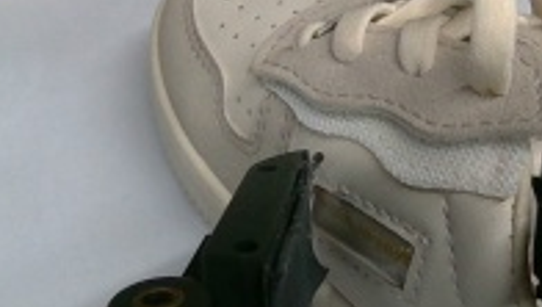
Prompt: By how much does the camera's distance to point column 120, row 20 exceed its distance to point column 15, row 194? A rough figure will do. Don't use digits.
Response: Thirty-four millimetres

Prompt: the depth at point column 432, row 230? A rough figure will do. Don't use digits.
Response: Ninety-nine millimetres

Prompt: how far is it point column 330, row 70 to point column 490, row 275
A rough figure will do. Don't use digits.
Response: Forty-nine millimetres

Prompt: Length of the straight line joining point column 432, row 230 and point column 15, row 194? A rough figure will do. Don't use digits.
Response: One hundred two millimetres

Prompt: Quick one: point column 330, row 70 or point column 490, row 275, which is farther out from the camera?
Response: Point column 330, row 70

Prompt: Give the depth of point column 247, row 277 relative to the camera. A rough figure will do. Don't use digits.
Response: Seventy-one millimetres

